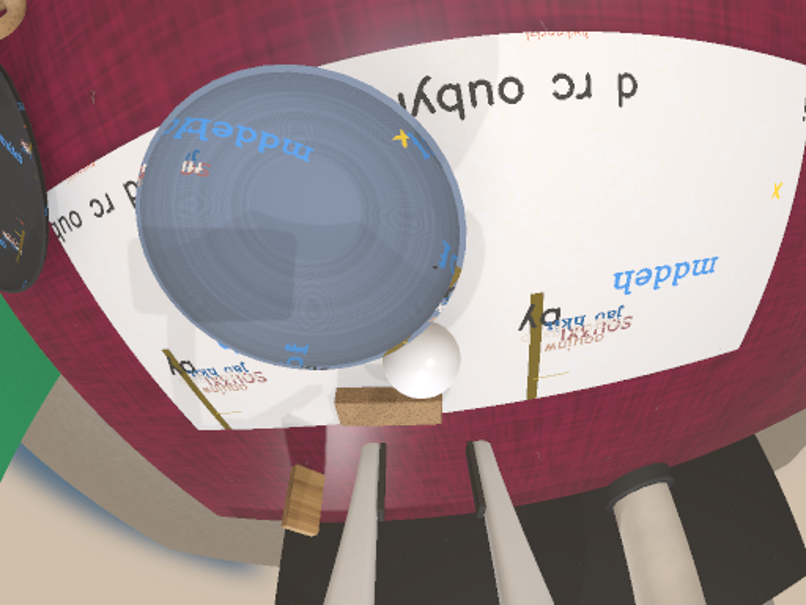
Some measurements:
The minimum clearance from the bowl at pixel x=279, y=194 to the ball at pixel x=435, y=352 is 8 mm.
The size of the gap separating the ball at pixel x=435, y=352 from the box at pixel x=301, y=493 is 172 mm.
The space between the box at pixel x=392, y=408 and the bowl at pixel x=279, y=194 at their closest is 59 mm.
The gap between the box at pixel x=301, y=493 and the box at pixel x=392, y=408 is 104 mm.
